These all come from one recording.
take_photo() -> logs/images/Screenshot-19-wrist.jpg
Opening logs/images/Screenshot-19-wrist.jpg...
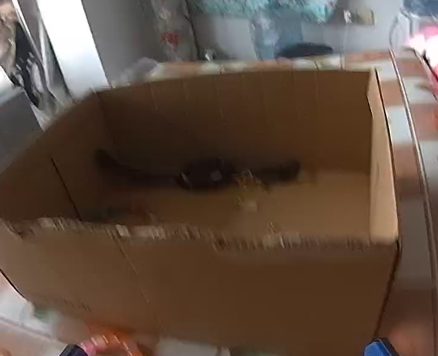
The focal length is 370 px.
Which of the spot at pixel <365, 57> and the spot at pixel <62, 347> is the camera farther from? the spot at pixel <365, 57>
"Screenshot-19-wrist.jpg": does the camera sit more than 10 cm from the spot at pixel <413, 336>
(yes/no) yes
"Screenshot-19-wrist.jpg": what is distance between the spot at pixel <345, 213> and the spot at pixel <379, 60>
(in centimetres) 42.8 cm
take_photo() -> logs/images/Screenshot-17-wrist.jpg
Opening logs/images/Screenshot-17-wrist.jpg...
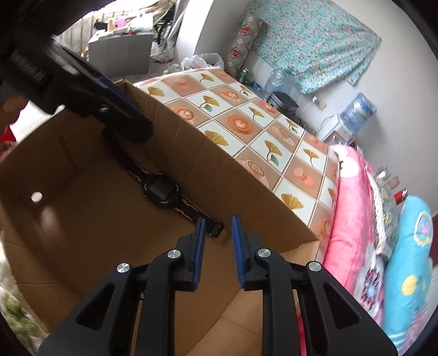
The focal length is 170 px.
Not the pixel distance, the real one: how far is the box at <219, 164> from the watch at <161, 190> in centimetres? 9.6 cm
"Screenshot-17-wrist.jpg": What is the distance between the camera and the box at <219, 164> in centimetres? 16.8 cm
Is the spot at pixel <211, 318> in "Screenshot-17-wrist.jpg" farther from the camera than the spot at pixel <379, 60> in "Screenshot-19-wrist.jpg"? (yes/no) no
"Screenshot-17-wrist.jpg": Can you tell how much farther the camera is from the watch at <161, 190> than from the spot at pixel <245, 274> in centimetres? 15.2 cm
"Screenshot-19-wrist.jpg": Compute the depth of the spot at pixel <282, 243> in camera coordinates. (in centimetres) 15.3 cm
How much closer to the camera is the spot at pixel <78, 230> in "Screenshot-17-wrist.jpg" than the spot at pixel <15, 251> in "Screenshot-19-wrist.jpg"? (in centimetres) 8.0 cm
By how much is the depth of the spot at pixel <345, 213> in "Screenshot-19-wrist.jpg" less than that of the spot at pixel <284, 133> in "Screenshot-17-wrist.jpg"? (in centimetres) 11.1 cm
